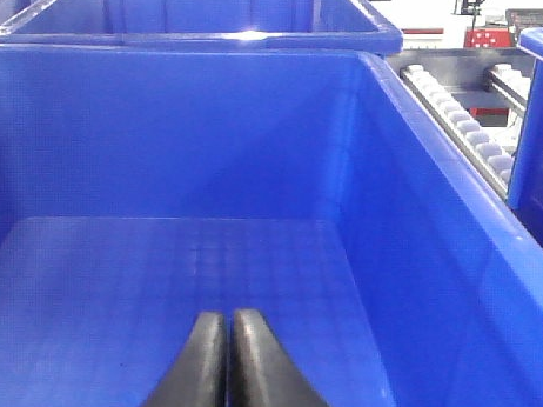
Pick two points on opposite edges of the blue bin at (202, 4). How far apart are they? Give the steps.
Physical size ≈ 36.2 cm
Opposite edges: (39, 1), (375, 9)
Apparent size = √((375 − 39)² + (9 − 1)²) = 336 px
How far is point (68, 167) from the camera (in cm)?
51.4
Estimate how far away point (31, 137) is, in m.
0.498
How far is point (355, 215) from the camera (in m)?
0.462
